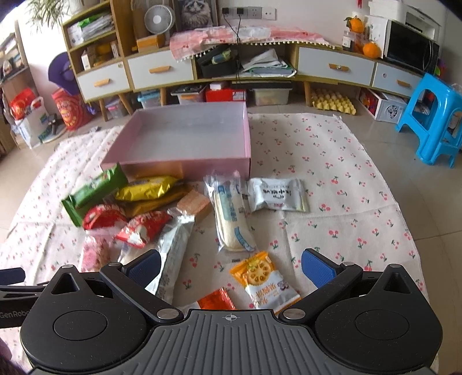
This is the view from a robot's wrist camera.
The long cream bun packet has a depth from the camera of 26.6 cm.
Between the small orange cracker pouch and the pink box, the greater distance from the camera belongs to the pink box.
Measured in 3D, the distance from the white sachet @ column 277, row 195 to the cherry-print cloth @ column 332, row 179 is 11.3 cm.
